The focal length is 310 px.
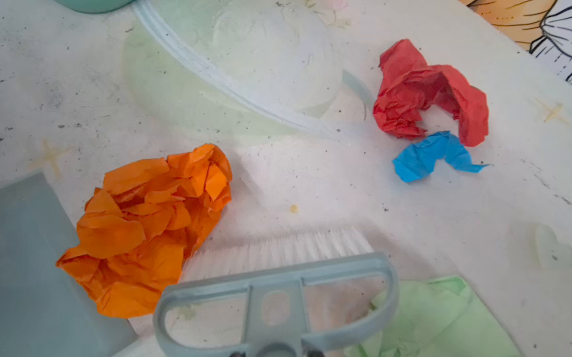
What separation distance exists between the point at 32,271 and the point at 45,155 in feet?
0.261

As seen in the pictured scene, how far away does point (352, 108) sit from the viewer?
276 mm

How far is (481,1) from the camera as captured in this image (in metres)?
0.368

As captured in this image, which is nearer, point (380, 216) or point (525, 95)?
point (380, 216)

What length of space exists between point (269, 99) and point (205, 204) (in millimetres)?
117

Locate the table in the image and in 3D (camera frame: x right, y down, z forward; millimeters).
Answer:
(468, 225), at (136, 33, 238)

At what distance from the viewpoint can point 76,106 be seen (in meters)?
0.243

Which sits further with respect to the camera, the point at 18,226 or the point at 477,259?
the point at 477,259

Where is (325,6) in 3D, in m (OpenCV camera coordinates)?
(0.040, -0.167, 0.336)

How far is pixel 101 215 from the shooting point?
0.495ft

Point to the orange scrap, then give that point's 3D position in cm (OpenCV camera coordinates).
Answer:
[148, 229], at (-7.1, 2.5, 15.9)

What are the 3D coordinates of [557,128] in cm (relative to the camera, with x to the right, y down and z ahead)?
(24.7, -4.2, 29.6)

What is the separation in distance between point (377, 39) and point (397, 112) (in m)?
0.110

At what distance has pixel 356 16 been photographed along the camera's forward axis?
0.335 m

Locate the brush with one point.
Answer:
[274, 283]

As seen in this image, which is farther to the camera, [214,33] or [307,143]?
[214,33]

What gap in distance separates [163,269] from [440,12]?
0.370 m

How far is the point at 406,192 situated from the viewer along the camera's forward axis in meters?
0.245

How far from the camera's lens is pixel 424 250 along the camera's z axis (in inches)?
8.83

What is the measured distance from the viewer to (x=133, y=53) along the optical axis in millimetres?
274
